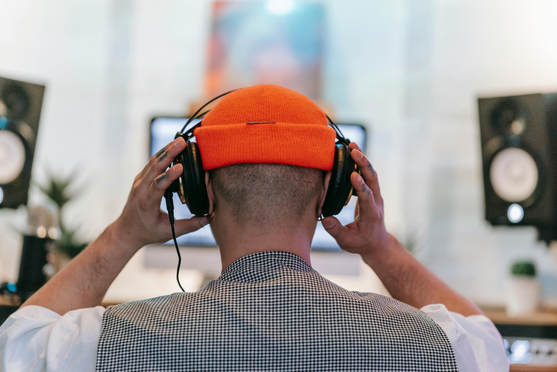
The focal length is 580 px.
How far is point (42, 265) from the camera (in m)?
1.14
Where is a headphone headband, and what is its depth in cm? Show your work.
Location: (202, 114)
Endpoints: (187, 119), (348, 139)
Size in the image = sqrt((348 - 187)**2 + (139 - 119)**2) = 162 px
Actual size ~ 21.5 cm
Distance = focal length * actual size / size in the image = 580 * 21.5 / 162 = 77.0 cm
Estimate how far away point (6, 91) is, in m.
1.14
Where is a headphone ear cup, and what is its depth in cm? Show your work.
Location: (193, 180)
Endpoints: (187, 141), (198, 216)
Size in the image = sqrt((198 - 187)**2 + (216 - 141)**2) = 76 px
Actual size ~ 9.3 cm
Distance = focal length * actual size / size in the image = 580 * 9.3 / 76 = 71.0 cm
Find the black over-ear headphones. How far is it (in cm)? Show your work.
Location: (199, 190)
Endpoints: (172, 182), (358, 170)
Size in the image = sqrt((358 - 172)**2 + (182 - 170)**2) = 186 px
Actual size ~ 23.1 cm
Distance = focal length * actual size / size in the image = 580 * 23.1 / 186 = 72.0 cm
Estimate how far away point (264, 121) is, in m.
0.72
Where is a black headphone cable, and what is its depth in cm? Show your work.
Location: (172, 219)
Endpoints: (167, 188), (182, 291)
Size in the image = sqrt((182 - 167)**2 + (291 - 188)**2) = 104 px
Actual size ~ 13.2 cm
Distance = focal length * actual size / size in the image = 580 * 13.2 / 104 = 73.6 cm
